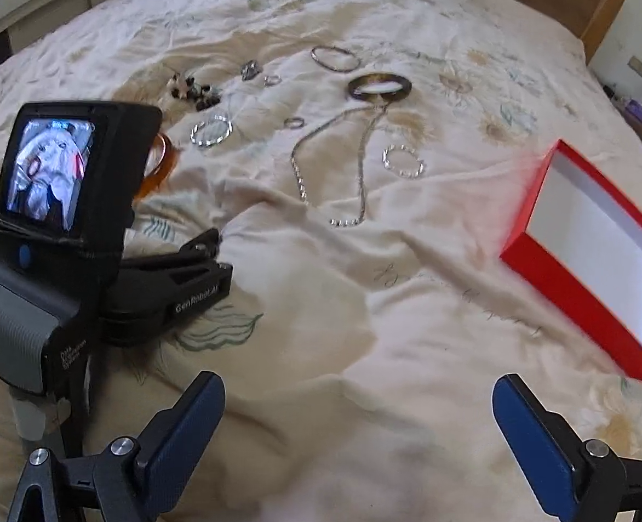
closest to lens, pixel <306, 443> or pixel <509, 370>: pixel <306, 443>
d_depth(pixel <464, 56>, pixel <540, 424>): 42.4 cm
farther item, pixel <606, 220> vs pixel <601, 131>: pixel <601, 131>
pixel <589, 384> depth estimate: 18.4 cm
